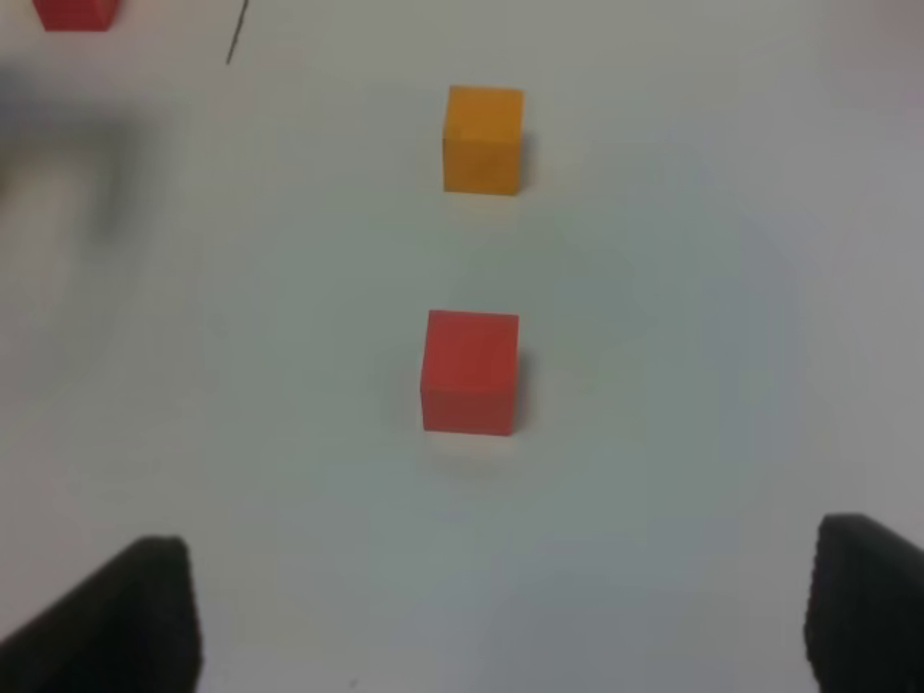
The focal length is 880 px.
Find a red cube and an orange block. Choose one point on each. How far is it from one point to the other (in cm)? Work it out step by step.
Red cube: pixel (469, 354), depth ~ 37.2 cm
Orange block: pixel (482, 130), depth ~ 45.3 cm
Offset in the image plane ~ 11.5 cm
Depth offset = 45.3 - 37.2 = 8.1 cm
Distance = sqrt(offset in the image plane**2 + depth offset**2) = sqrt(11.5**2 + 8.1**2) = 14.1 cm
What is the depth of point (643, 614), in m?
0.352
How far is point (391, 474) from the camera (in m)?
0.386
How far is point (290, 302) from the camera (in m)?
0.441
